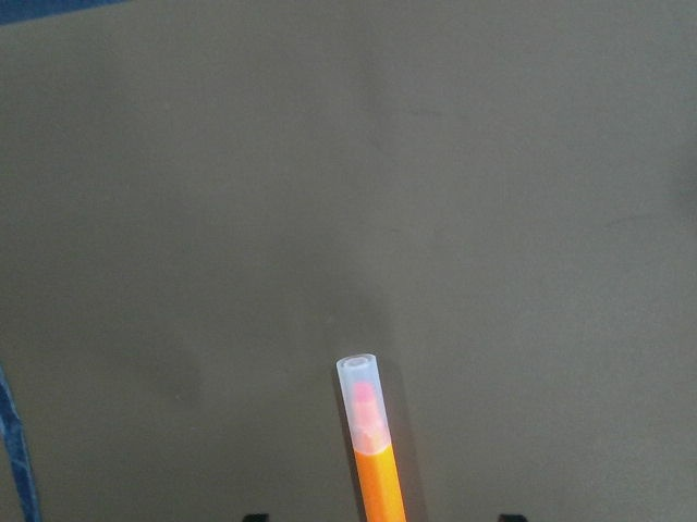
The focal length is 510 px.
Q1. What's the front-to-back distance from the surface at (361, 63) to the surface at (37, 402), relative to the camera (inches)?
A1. 1 inch

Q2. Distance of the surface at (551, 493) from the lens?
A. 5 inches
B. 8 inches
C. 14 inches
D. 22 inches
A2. B

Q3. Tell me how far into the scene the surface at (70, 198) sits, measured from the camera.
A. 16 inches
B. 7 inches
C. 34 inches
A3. B

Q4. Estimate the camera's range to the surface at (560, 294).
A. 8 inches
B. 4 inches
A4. A

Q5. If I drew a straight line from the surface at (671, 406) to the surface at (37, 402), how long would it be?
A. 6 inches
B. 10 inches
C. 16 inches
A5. B

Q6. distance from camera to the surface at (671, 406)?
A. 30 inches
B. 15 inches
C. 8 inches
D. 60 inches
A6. C

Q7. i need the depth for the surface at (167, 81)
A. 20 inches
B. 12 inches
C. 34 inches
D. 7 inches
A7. D

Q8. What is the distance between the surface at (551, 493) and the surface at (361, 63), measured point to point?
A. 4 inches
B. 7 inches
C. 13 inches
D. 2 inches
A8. B

